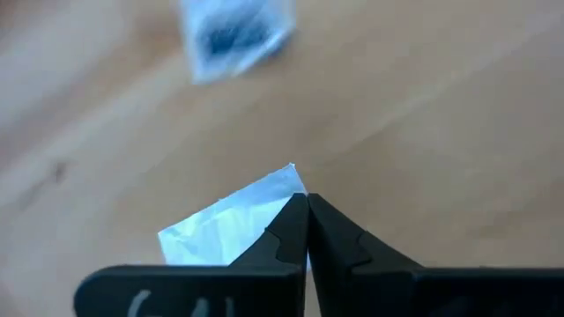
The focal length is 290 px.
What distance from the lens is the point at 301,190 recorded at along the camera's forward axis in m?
0.14

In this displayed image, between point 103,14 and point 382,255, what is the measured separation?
172 mm

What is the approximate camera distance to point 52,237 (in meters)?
0.15

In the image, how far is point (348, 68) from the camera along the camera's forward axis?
0.14 meters

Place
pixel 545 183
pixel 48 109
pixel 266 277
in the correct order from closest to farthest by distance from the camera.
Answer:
pixel 266 277, pixel 545 183, pixel 48 109

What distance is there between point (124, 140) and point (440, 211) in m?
0.16

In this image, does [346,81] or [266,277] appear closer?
[266,277]

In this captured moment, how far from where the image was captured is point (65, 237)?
0.15 meters

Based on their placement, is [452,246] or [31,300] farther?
[31,300]

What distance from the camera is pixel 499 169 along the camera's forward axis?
0.13m

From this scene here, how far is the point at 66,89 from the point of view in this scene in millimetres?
150

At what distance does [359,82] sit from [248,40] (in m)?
0.06

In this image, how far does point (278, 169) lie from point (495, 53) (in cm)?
11.4

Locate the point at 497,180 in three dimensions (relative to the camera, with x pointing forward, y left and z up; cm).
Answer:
(13.2, -10.0, -0.9)

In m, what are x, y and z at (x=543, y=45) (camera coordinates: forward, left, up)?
(0.128, -0.117, 0.052)

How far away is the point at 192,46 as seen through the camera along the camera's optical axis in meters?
0.14

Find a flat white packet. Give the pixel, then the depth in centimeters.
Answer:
[231, 226], 14.5 centimeters

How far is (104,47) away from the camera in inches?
5.77
